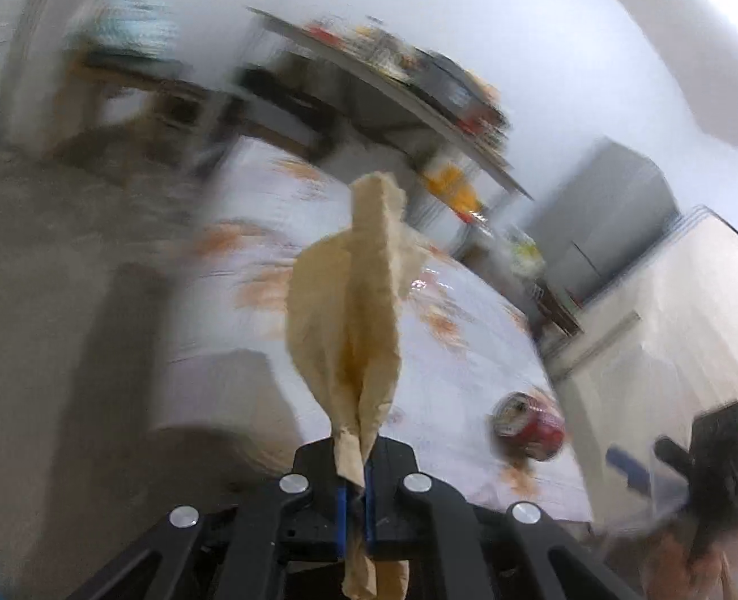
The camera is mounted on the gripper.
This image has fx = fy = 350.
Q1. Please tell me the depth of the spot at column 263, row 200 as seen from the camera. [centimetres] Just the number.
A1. 44.5

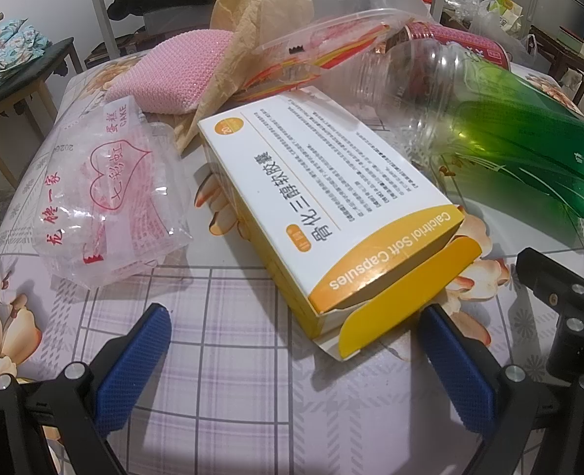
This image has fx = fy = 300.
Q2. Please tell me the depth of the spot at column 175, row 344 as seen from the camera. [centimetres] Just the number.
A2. 13.6

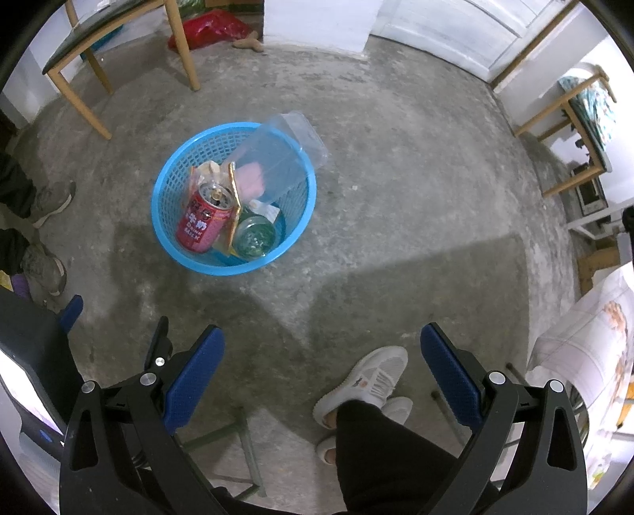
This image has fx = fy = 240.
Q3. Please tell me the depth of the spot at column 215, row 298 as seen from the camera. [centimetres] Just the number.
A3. 47.2

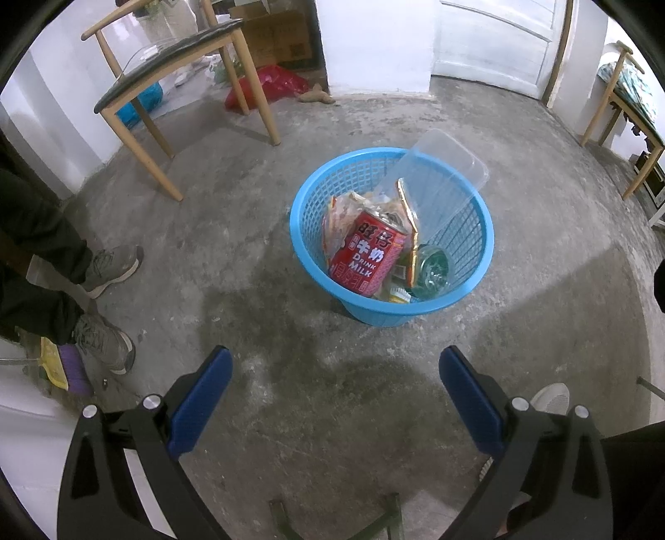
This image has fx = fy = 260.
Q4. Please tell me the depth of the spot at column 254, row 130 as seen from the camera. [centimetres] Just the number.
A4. 72.7

